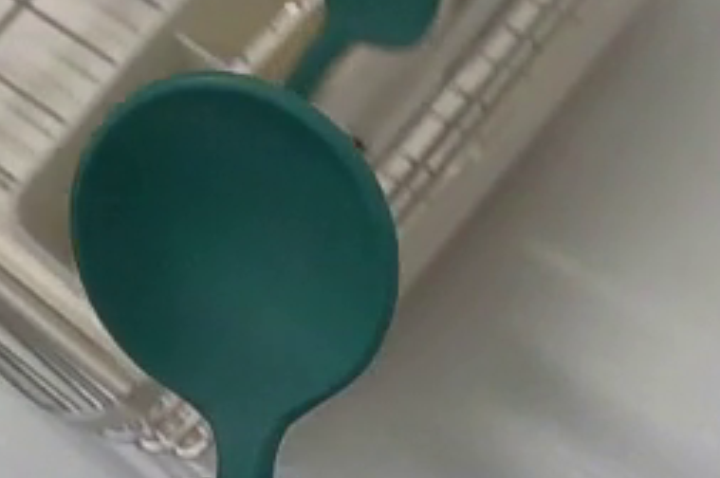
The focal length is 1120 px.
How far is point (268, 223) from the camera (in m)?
0.136
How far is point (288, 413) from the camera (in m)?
0.143
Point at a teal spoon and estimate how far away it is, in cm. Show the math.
Location: (234, 226)
Opposite edges: (131, 96), (338, 389)
Span in pixels = sqrt((338 - 131)**2 + (389 - 96)**2) = 359 px
True span ~ 4.3 cm
Depth = focal length * true span / span in pixels = 1120 * 4.3 / 359 = 13.4 cm
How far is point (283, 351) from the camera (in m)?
0.142
